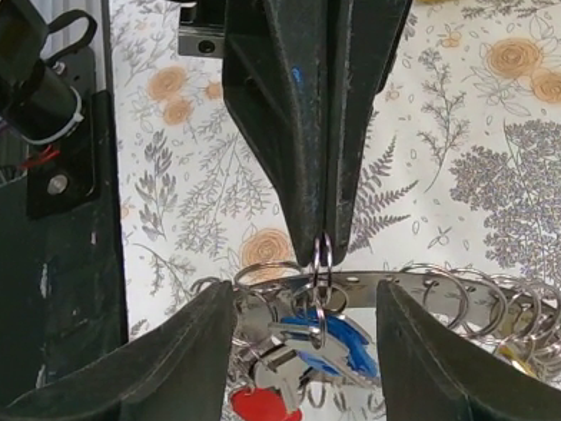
Find the depth of the keys at (x=329, y=347). (in meters)

0.187 meters from the camera.

Find the depth of pixel (x=399, y=20). (in meters)

0.152 meters from the camera.

Find the depth of pixel (x=282, y=232). (in meters)

0.411 meters from the camera.

Find the depth of pixel (x=115, y=342). (in meters)

0.416 meters from the camera.

Find the depth of pixel (x=88, y=407). (in meters)

0.068 meters from the camera.

